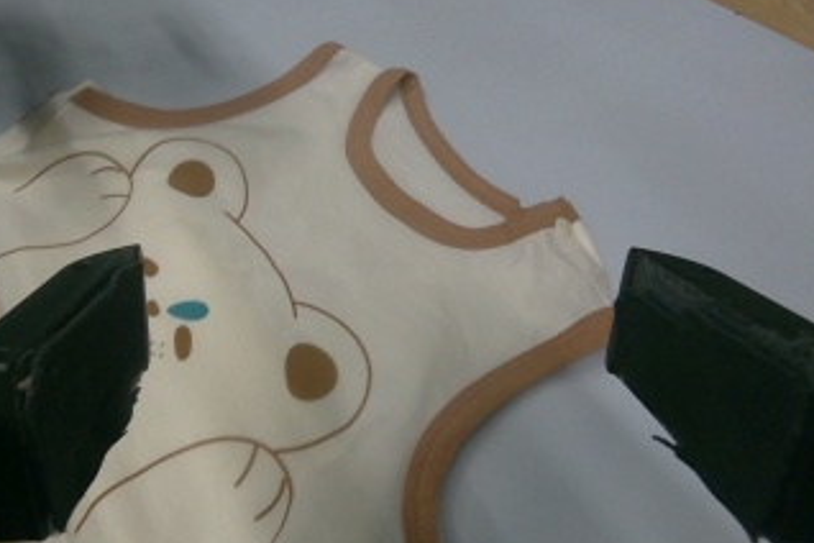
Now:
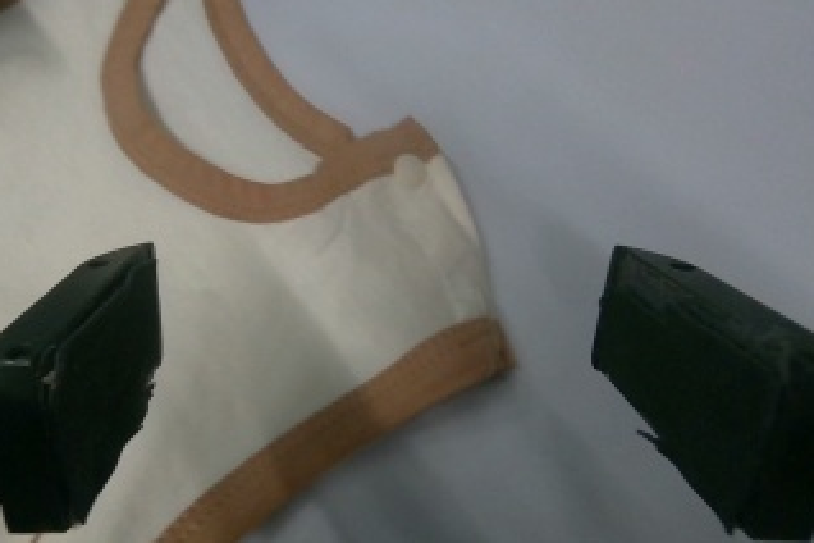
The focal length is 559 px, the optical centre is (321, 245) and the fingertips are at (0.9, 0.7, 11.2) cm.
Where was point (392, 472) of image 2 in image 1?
[567, 394]
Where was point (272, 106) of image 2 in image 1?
[465, 182]
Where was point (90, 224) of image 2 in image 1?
[355, 240]
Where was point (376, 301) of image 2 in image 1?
[550, 296]
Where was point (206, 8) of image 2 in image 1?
[410, 120]
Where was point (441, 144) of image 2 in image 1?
[580, 214]
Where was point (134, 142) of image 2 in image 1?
[380, 194]
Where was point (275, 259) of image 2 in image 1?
[481, 270]
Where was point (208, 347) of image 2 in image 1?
[447, 316]
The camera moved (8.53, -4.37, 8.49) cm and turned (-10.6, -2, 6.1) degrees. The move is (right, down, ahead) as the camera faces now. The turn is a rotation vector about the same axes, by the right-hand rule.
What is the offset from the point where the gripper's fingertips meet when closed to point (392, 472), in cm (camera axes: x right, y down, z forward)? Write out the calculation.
Same point in image 1: (567, 394)
Lens distortion: small
Corrected for the turn = (567, 394) rotated by (10.6, 2, -6.1) degrees = (593, 262)
Disparity in y = 262 − 472 = -210 px
Pixels from centre = 262 − 245 = 17 px
Depth = (focal length × move down − pixels from centre × move ahead) ÷ disparity = (559 × (-4.37) − 17 × 8.49) ÷ (-210) = (-2442.83 − 144.33) ÷ (-210) = -2587.16 ÷ (-210) = 12.3 cm
Right of the camera = (x − centre x) × depth ÷ focal length = (392 − 321) × 12.3 ÷ 559 = 1.6 cm
Down from the camera = (y − centre y) × depth ÷ focal length = (472 − 245) × 12.3 ÷ 559 = 5.0 cm
From the fingertips = (right, down, depth) − fingertips = (1.6, 5.0, 12.3) − (0.9, 0.7, 11.2) = (0.7, 4.3, 1.1) cm
Is that point where the fingertips would close? no
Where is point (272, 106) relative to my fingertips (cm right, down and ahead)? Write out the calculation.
Same point in image 1: (465, 182)
Lens distortion: small
Corrected for the turn = (465, 182) rotated by (10.6, 2, -6.1) degrees = (479, 56)
Disparity in x = 479 − 272 = 207 px
Pixels from centre = 479 − 321 = 158 px
Depth = (focal length × move right − pixels from centre × move ahead) ÷ disparity = (559 × 8.53 − 158 × 8.49) ÷ 207 = (4768.27 − 1341.42) ÷ 207 = 3426.85 ÷ 207 = 16.6 cm
Right of the camera = (x − centre x) × depth ÷ focal length = (272 − 321) × 16.6 ÷ 559 = -1.5 cm
Down from the camera = (y − centre y) × depth ÷ focal length = (106 − 245) × 16.6 ÷ 559 = -4.1 cm
From the fingertips = (right, down, depth) − fingertips = (-1.5, -4.1, 16.6) − (0.9, 0.7, 11.2) = (-2.4, -4.8, 5.4) cm
Is that point where the fingertips would close? no
